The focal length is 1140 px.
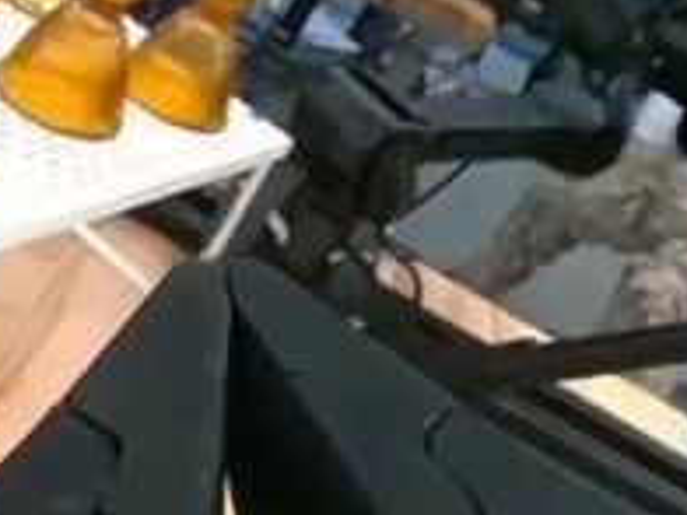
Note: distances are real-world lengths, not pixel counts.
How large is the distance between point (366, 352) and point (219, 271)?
0.023 metres

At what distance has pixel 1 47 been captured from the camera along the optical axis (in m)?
0.590

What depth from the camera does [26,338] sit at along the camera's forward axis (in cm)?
64.0

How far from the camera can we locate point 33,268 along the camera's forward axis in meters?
0.705

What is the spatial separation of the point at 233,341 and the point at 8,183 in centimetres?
40.9

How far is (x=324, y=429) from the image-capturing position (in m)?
0.074

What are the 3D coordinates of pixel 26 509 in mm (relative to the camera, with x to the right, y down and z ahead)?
(-17, 14, 61)

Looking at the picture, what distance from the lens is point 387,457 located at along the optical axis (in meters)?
0.071

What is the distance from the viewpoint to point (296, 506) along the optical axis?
81mm

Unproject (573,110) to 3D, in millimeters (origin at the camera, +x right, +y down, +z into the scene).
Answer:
(148, -100, 790)

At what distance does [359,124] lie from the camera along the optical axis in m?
0.756

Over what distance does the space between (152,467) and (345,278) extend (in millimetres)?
763

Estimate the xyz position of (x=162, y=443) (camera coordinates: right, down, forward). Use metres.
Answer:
(-0.011, 0.011, 0.070)

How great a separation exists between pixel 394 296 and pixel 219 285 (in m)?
0.772

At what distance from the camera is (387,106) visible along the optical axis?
77.0 centimetres

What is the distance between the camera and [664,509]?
2.926ft
